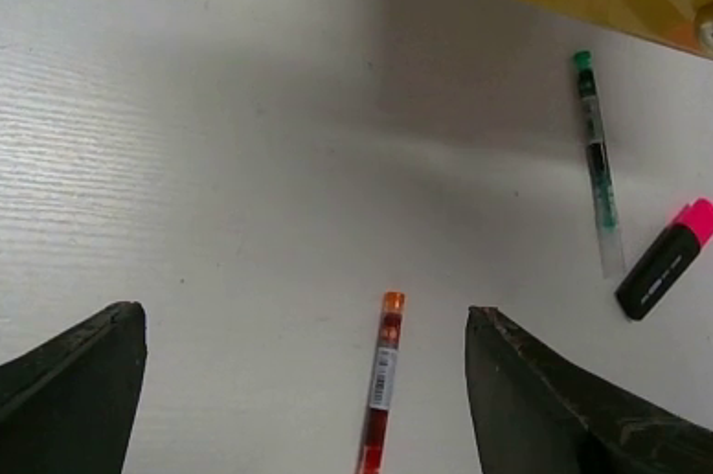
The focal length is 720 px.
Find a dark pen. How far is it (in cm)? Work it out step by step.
Position in the image: (598, 151)
Edges: (581, 52), (614, 276)
Size in the image = sqrt((614 - 581)**2 + (276 - 52)**2) = 226 px
True size ~ 14.2 cm
Depth = focal length * true size / size in the image = 720 * 14.2 / 226 = 45.2 cm
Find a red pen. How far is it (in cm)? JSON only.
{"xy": [377, 419], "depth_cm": 35.0}
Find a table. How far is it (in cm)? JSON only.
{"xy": [32, 68], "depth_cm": 29.3}
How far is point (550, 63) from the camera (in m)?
0.44
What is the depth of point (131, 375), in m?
0.14
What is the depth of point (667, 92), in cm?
50.0
